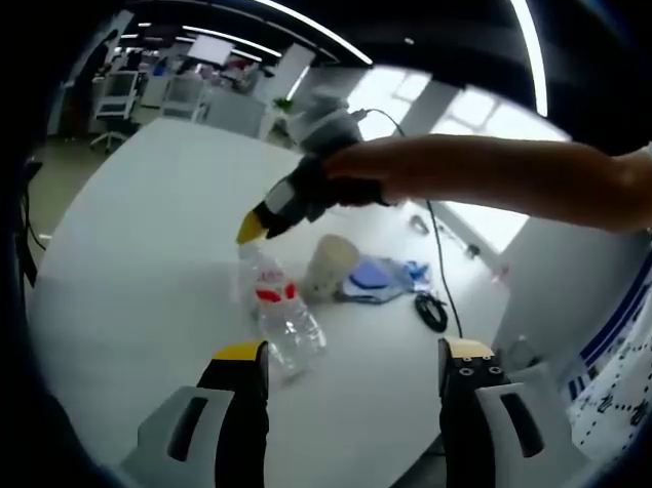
How much distance separates the camera from the surface at (434, 365) (mm)? Format: JSON
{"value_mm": 308}
Of the surface at (366, 71) and the surface at (451, 126), which sits deeper in the scene? Format: JSON
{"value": "surface at (366, 71)"}
At what distance from the camera does the surface at (530, 267) appear (mm)? Format: JSON
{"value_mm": 1471}
Measure the straight-line distance from the surface at (451, 126) to the surface at (530, 267). I need it in mm. Format: JSON
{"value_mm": 2056}
Please tell me whether the surface at (331, 220) or the surface at (454, 355) is farther from the camera. Format: JSON
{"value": "surface at (331, 220)"}
How far away does the surface at (235, 360) sit from the point where this was shot (mm)? Format: JSON
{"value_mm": 81}
